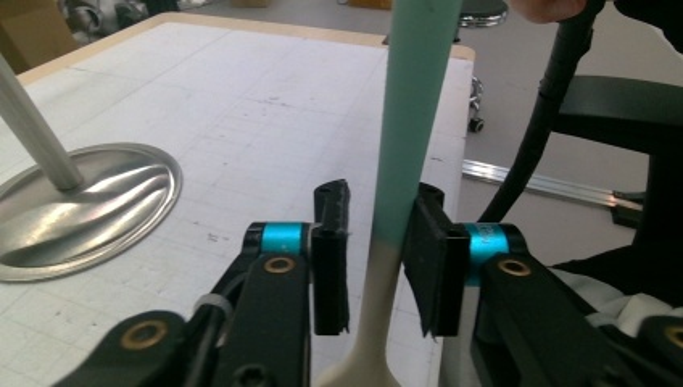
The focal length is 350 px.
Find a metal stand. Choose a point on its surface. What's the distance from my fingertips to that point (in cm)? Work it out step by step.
Where the fingertips would meet: pixel (373, 213), depth ≈ 11.2 cm
Metal stand: pixel (86, 202), depth ≈ 25.4 cm
Ahead = object depth - fingertip depth = 25.4 - 11.2 = 14.2 cm
Right of the fingertips ≈ -19.7 cm
Down from the fingertips ≈ 0.1 cm
Distance = √(ahead² + right² + down²) = √(14.2² + (-19.7)² + 0.1²) = 24.3 cm
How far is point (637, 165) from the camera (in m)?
1.341
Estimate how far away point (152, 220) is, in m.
0.254
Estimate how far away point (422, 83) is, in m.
0.074
